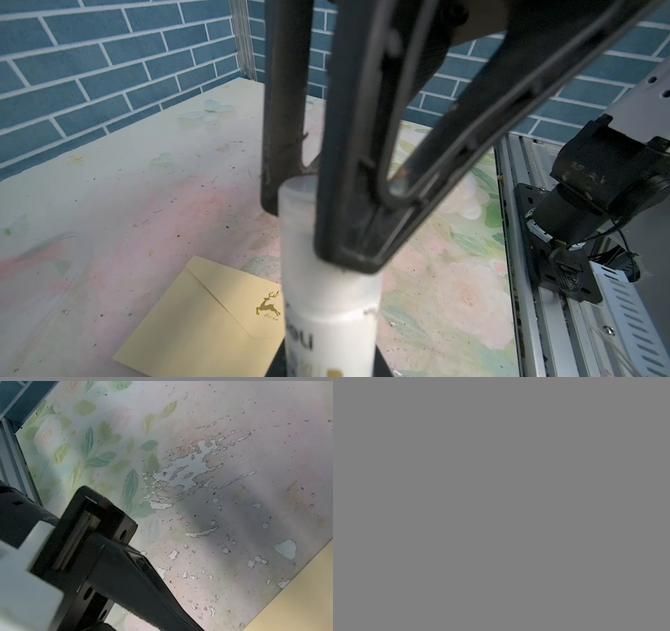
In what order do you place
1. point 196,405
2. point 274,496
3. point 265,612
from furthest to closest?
point 196,405 → point 274,496 → point 265,612

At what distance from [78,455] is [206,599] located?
1.000 feet

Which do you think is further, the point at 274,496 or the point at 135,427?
the point at 135,427

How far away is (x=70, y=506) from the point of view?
0.417 feet

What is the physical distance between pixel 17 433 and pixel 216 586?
1.603ft

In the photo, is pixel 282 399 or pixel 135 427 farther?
pixel 135 427

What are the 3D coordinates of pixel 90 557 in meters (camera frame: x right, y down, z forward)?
(-0.034, 0.022, 0.125)

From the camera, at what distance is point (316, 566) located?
266 mm

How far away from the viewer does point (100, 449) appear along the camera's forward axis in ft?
1.491

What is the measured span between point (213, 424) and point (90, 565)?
29.1cm

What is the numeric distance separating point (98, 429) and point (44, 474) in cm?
12.2

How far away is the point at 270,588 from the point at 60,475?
365mm

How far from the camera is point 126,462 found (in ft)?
1.381

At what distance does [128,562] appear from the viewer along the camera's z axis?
0.415 feet

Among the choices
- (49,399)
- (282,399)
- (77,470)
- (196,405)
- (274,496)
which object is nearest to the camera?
(274,496)

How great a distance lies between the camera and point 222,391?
0.383 m

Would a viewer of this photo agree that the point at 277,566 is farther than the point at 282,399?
No

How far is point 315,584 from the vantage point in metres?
0.261

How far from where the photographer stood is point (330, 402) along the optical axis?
1.029 ft

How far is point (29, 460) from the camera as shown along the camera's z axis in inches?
20.80

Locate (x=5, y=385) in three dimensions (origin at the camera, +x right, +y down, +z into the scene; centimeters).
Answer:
(-31.2, -21.4, 58.1)

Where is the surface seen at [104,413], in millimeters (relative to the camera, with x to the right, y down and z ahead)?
(-99, -136, 475)

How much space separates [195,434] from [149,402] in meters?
0.101
